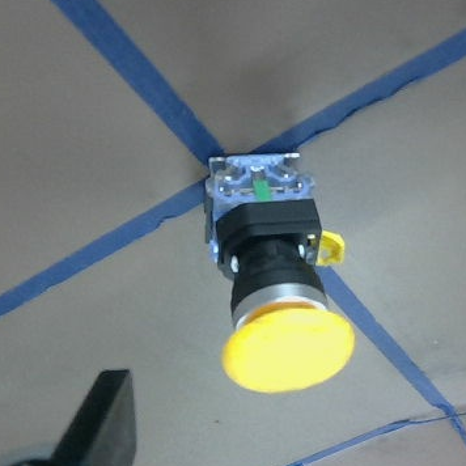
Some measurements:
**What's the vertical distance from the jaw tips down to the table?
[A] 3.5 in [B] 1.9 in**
A

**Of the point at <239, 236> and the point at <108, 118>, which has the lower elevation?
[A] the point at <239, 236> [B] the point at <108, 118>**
B

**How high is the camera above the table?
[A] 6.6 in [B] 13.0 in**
A

